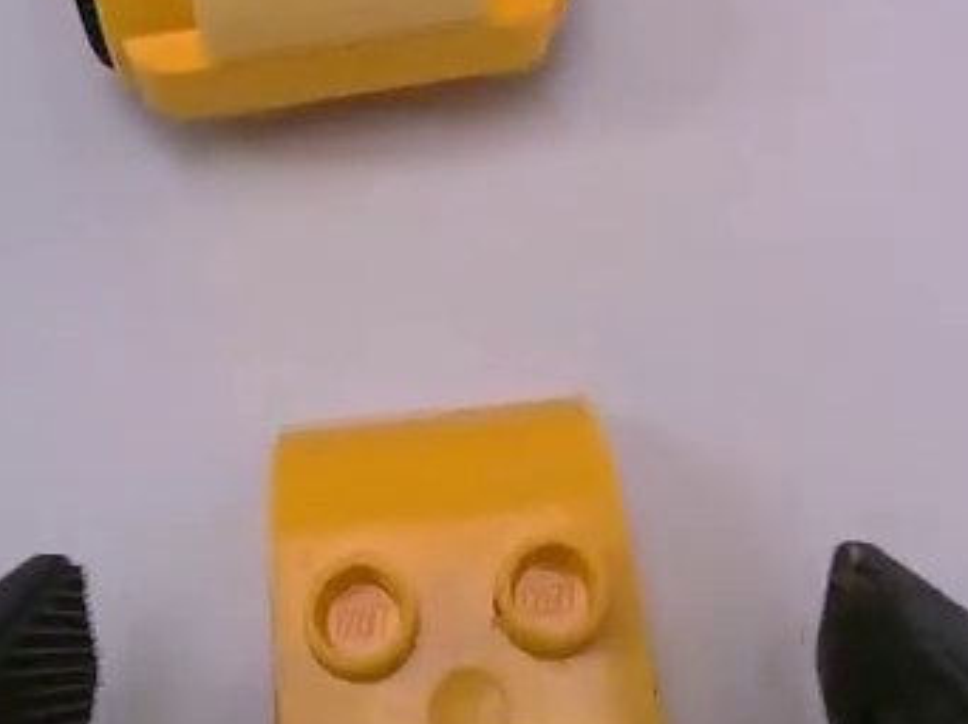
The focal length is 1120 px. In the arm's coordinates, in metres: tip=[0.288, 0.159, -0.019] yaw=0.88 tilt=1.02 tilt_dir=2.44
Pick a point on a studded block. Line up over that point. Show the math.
Studded block: at (471, 632)
Going straight down, the gripper lands at: (453, 612)
Error right in the image ≈ 0.001 m
Error up in the image ≈ -0.003 m
Image right, in the arm's axes = (cos(yaw), sin(yaw)) = (cos(0.88), sin(0.88)) = (0.637, 0.771)
Image up, in the arm's axes = (-sin(yaw), cos(yaw)) = (-0.771, 0.637)
Move = error right × image right + error up × image up = 0.001 × (0.637, 0.771) + (-0.003) × (-0.771, 0.637) = (0.003, -0.001) m
Goal = tip + move = (0.288, 0.159) + (0.003, -0.001) = (0.291, 0.158) m
Length of the move = √(0.003² + (-0.001)²) = 0.003 m
Lined up before the move (within 0.02 m)? 0.003 < 0.02, so yes
